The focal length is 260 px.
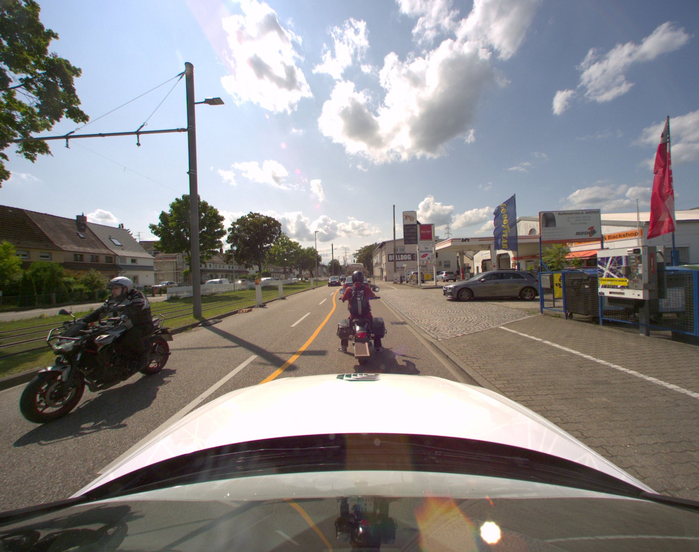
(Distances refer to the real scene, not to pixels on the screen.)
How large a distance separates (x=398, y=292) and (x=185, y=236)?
2093 cm

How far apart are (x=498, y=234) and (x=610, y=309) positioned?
471 inches

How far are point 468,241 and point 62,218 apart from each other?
50.7 m

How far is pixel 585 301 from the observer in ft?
21.8

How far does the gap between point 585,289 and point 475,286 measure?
5.81 meters

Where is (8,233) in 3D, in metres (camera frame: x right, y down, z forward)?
(-35.09, -4.12, 26.54)

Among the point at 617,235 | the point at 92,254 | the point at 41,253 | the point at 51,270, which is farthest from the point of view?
the point at 92,254

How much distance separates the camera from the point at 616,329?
18.8 feet

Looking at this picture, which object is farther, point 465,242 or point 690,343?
point 465,242

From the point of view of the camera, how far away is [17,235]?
27.1 meters

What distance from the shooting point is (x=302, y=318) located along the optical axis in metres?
9.37

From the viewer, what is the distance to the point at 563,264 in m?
15.9

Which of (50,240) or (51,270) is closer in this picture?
(51,270)

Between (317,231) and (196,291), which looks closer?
(196,291)

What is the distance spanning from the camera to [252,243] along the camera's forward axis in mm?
39645

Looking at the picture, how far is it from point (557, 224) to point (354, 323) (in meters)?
7.62

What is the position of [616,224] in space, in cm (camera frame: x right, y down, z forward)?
(2250, -427, 2244)

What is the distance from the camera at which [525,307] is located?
9670mm

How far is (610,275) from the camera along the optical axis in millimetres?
5654

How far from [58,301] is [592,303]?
106 feet

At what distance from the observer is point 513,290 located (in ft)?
39.6

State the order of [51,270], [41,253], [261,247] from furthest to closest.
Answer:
[261,247] > [41,253] > [51,270]

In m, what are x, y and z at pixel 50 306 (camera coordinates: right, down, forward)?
(-23.17, 2.44, 19.96)
